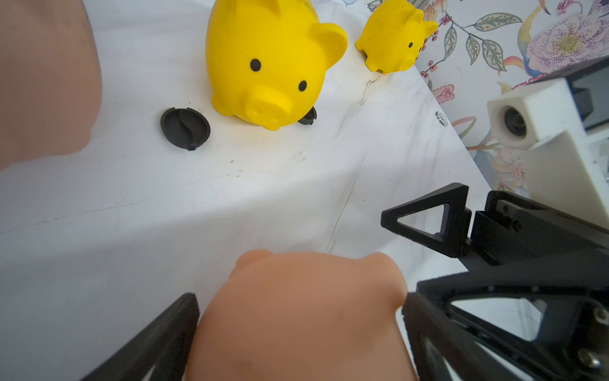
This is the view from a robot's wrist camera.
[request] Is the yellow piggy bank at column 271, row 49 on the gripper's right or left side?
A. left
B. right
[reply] A.
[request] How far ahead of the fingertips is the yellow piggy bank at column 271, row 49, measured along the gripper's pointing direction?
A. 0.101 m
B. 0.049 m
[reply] A.
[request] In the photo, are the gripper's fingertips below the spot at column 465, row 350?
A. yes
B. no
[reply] B.
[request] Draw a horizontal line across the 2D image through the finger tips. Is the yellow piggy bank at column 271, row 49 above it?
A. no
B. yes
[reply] B.
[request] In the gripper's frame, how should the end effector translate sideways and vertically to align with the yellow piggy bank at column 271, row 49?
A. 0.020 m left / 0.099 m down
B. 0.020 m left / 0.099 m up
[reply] B.
